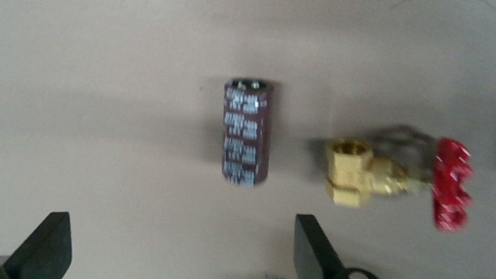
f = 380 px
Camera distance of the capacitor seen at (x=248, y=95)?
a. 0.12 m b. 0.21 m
b
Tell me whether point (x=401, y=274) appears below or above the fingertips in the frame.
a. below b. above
a
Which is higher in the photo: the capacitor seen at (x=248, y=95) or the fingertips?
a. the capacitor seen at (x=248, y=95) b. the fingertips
a
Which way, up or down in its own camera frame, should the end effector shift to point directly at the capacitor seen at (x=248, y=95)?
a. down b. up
b
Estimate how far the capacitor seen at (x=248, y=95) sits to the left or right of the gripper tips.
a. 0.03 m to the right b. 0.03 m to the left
a
